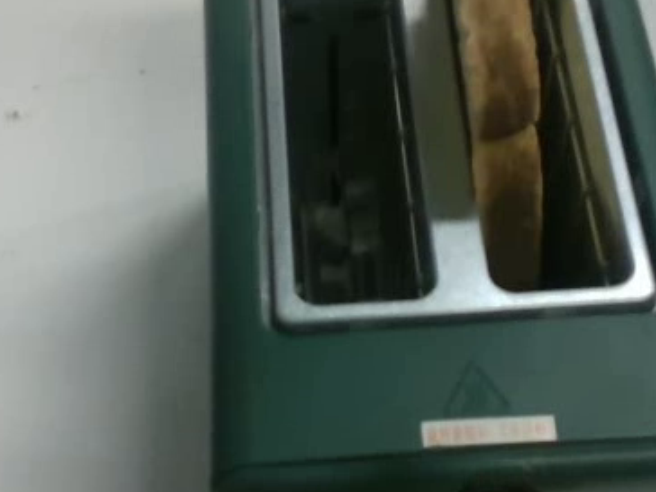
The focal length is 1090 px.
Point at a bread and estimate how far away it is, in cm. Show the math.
Position in the image: (501, 92)
Endpoints: (465, 105), (540, 94)
Apparent size = √((540 - 465)² + (105 - 94)²) = 76 px
Real size ≈ 1.8 cm
Distance from the camera = focal length × real size / apparent size = 1090 × 1.8 / 76 = 25.8 cm
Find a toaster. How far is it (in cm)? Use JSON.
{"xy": [465, 402], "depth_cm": 25.6}
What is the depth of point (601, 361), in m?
0.259
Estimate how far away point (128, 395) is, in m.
0.438
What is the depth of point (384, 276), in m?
0.367
